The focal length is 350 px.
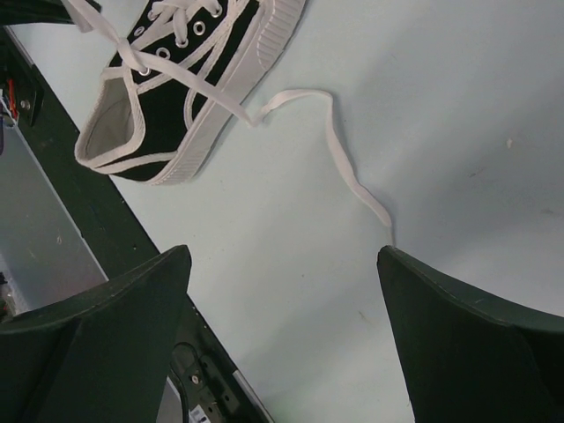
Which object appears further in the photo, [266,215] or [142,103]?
[266,215]

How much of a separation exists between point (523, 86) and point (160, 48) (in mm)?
212

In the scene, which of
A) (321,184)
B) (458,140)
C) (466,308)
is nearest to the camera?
(466,308)

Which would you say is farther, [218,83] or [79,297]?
[218,83]

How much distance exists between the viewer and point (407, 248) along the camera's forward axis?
22.7cm

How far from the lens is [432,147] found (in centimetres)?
20.5

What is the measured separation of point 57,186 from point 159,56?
379 millimetres

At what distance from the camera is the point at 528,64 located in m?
0.17

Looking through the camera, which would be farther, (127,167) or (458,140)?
(127,167)

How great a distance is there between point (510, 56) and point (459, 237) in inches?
3.97

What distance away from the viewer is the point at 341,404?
28.6 centimetres

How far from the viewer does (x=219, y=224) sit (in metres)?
0.32

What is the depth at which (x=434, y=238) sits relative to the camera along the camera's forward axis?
0.22 m

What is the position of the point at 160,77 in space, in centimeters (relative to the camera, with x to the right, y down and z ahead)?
(-8.3, -9.0, 22.7)

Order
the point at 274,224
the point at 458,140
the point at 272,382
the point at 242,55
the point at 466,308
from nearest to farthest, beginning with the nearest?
1. the point at 466,308
2. the point at 458,140
3. the point at 242,55
4. the point at 274,224
5. the point at 272,382

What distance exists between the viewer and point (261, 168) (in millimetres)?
281

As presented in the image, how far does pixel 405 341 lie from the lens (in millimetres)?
118

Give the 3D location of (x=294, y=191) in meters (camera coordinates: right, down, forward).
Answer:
(0.007, -0.017, 0.268)

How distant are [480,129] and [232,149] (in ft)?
0.61

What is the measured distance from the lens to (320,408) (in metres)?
0.30

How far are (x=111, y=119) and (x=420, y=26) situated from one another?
237 mm

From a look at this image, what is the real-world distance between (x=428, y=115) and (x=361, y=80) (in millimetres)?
49

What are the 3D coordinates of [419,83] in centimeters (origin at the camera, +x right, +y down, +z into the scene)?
(7.9, -7.7, 20.2)

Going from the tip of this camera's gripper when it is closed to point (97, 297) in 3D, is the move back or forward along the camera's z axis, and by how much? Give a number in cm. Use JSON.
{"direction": "back", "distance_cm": 6.1}

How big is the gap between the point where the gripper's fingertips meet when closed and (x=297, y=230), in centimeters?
12.5

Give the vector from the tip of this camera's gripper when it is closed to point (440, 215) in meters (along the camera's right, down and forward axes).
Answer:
(0.096, -0.016, 0.061)

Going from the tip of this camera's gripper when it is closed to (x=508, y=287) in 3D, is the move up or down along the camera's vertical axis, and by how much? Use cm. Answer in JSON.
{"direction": "down", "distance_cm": 2.6}
